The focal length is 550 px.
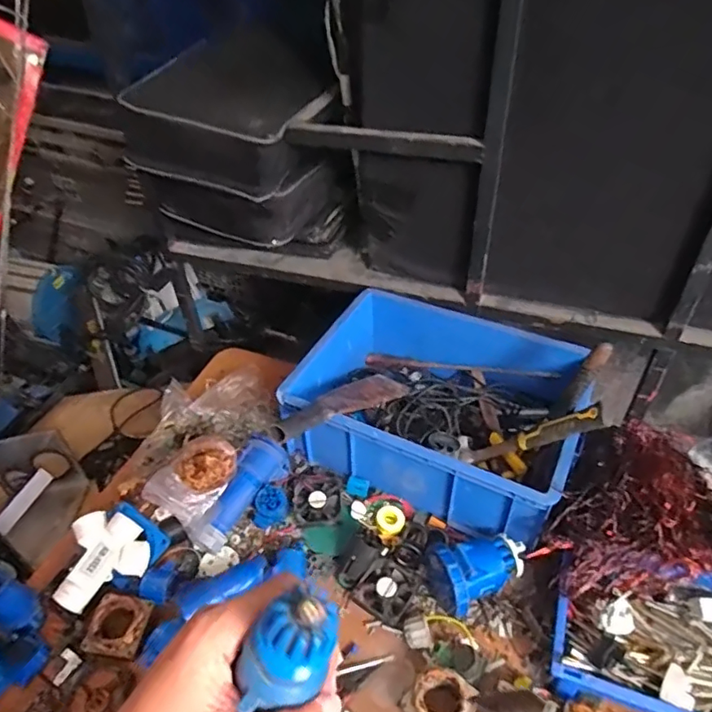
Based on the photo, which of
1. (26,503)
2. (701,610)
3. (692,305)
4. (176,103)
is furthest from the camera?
(26,503)

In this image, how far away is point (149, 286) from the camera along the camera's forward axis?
1.79m

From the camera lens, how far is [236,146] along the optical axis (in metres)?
1.32

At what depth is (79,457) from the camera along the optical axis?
4.737 ft

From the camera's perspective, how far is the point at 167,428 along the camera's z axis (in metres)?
1.13

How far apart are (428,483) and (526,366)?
0.35m

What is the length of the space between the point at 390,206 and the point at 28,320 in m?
1.59

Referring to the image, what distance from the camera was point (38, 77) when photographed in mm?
1418

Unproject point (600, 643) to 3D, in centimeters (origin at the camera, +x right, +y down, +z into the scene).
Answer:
(31.4, 36.9, 71.0)

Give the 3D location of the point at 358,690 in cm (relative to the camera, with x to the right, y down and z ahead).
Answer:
(0.4, 47.1, 77.9)

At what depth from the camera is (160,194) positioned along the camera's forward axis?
1.29 m

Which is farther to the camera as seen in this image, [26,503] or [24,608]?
[26,503]

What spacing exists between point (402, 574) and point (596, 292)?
828 millimetres

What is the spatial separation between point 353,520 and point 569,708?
402 mm

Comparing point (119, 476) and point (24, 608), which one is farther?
point (119, 476)

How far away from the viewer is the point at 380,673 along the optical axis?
795 mm

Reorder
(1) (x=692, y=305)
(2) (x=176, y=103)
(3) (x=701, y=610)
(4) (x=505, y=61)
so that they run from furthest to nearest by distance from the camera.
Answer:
(2) (x=176, y=103) > (1) (x=692, y=305) > (4) (x=505, y=61) > (3) (x=701, y=610)

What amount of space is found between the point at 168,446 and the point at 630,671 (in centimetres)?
87.1

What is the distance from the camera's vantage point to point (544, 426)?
0.87 metres

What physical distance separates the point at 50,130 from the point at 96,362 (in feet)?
2.98

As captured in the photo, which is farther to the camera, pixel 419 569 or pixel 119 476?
pixel 119 476

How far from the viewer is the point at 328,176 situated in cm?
123.7

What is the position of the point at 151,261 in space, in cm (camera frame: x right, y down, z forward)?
(-66.3, -30.7, 179.3)
